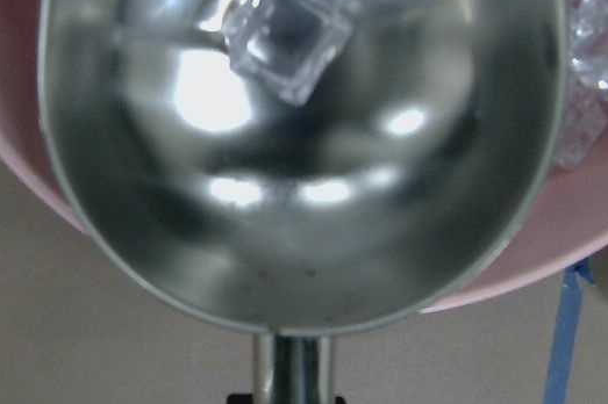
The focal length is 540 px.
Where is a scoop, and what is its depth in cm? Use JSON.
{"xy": [294, 225], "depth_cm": 11.7}
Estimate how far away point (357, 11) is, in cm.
13.0
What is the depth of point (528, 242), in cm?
13.9
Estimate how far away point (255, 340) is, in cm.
10.8
